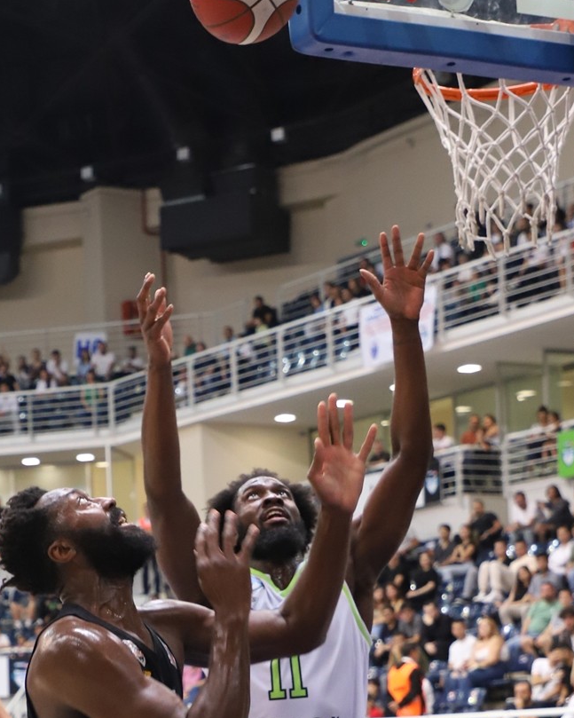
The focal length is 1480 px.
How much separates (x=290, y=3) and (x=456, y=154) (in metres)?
2.47

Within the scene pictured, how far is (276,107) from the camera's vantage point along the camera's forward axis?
90.1 ft

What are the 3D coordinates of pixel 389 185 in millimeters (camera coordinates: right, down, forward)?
(1900, -3224, 27784)

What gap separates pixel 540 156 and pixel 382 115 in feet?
66.8

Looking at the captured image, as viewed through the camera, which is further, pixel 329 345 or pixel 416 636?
pixel 329 345

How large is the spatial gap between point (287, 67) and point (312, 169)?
148 inches

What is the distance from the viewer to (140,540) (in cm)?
333

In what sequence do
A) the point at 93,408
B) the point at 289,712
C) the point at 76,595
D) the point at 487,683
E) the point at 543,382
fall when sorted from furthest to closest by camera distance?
the point at 93,408
the point at 543,382
the point at 487,683
the point at 289,712
the point at 76,595

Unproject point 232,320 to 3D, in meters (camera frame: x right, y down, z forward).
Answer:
(-1.10, -0.78, 30.12)

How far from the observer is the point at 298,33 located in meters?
5.23

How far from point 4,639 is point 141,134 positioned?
10.4 m

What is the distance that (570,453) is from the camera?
20.0 metres

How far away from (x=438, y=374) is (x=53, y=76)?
867 centimetres

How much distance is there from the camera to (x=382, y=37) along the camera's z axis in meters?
5.28

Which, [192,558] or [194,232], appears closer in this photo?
[192,558]

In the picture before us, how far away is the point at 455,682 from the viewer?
15205 millimetres

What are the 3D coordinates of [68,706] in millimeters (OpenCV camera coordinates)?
(-464, 739, 3111)

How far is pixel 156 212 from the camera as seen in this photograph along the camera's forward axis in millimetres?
31593

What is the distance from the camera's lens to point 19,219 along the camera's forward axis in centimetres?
3171

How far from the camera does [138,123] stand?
2828cm

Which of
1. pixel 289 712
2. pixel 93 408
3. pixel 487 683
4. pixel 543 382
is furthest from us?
pixel 93 408

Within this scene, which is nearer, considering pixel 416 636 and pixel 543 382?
pixel 416 636

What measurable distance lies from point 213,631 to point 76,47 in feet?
74.9
